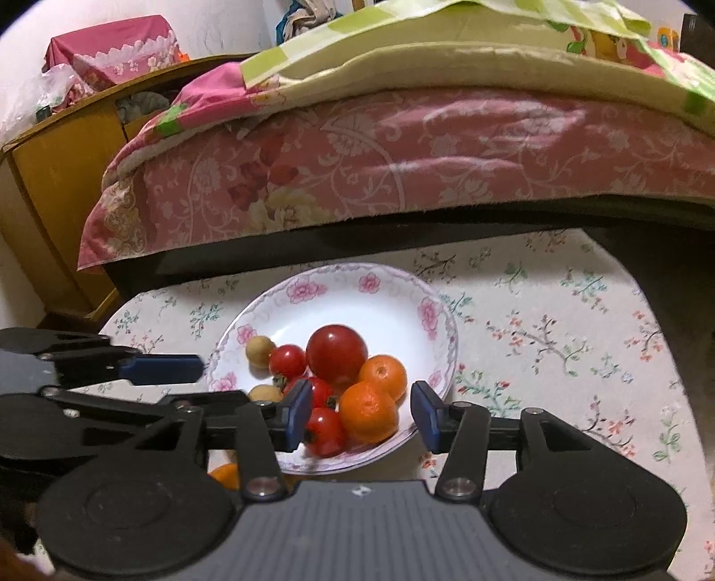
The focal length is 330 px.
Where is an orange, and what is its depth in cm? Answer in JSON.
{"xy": [368, 410], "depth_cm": 17.3}
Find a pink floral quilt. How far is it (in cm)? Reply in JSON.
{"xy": [388, 152], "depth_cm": 26.1}
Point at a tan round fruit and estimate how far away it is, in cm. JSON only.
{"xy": [259, 347], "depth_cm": 24.7}
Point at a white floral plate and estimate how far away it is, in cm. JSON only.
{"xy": [398, 313], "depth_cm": 26.4}
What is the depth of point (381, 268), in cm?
27.7
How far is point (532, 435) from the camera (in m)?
0.07
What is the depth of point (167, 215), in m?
0.35
